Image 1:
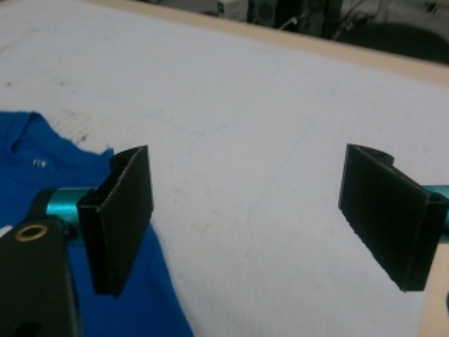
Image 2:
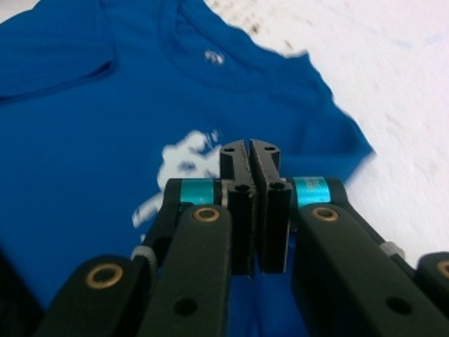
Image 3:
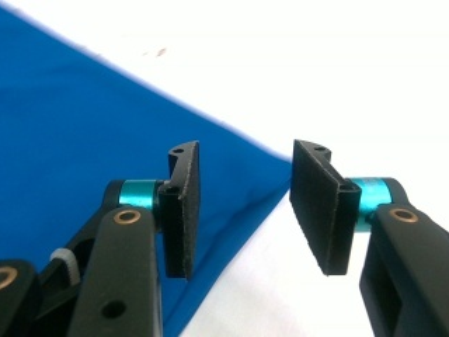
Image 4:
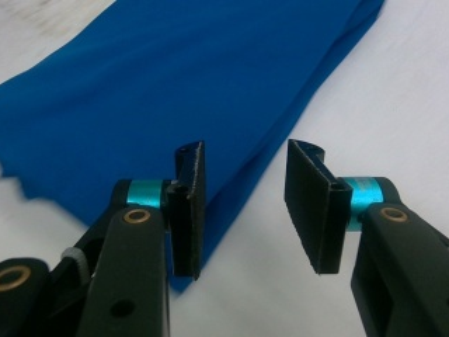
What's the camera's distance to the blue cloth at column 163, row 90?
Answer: The camera is 18.1 cm from the blue cloth at column 163, row 90.
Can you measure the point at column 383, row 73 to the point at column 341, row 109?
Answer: ~3.6 cm
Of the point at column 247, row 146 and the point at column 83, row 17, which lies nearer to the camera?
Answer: The point at column 247, row 146.
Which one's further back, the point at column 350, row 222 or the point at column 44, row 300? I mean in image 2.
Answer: The farther one is the point at column 44, row 300.
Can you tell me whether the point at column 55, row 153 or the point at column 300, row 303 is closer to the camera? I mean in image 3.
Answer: It looks like the point at column 300, row 303 is nearer.
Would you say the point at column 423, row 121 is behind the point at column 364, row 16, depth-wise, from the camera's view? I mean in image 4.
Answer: No.
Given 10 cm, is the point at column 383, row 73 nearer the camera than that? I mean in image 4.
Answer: No.
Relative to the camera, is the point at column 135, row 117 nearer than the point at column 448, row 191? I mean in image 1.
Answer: No.
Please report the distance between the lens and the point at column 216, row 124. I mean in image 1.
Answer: About 30.9 cm from the camera.
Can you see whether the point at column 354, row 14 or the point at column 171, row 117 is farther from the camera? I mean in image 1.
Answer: The point at column 354, row 14 is farther.
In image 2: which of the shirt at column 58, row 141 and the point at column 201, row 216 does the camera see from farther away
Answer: The shirt at column 58, row 141 is deeper.
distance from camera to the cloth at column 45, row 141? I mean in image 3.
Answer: That's 20.7 cm.
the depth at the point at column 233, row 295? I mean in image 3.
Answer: Roughly 16.2 cm from the viewpoint.
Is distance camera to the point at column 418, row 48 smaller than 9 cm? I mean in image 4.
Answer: No.
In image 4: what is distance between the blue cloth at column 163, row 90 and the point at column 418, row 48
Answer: 15.4 cm or so.
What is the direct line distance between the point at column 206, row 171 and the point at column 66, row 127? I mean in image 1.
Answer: 16.7 cm or so.
